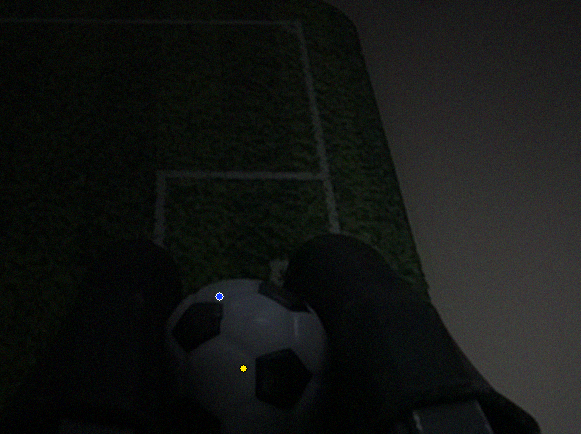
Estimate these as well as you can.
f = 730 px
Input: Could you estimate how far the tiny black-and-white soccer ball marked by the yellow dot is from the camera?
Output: 7.6 centimeters.
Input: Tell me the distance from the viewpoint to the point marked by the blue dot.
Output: 8.2 centimeters.
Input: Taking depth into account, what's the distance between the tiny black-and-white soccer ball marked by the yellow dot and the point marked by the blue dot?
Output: 1.0 centimeters.
